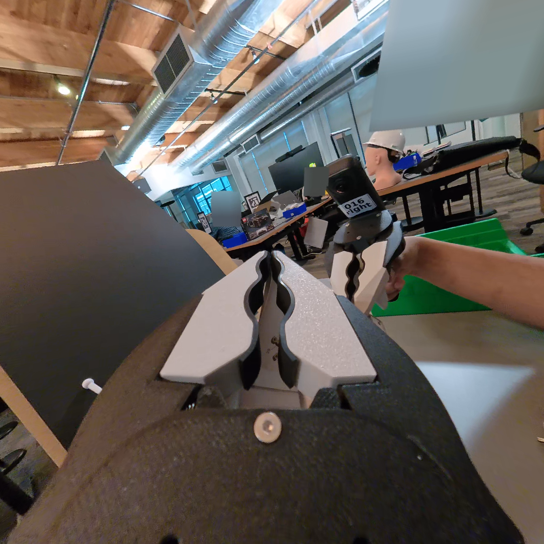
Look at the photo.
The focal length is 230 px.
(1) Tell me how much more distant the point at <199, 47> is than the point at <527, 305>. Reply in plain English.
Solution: Close to 208.3 centimeters.
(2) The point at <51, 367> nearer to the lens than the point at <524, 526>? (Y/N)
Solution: N
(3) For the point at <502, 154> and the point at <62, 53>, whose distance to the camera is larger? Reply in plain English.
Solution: The point at <62, 53> is deeper.
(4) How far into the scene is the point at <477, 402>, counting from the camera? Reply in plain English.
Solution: Around 29.0 centimeters.
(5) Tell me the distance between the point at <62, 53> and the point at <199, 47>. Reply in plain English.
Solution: Best guess: 146.3 centimeters.
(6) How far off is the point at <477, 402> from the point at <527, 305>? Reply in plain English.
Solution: About 14.0 centimeters.
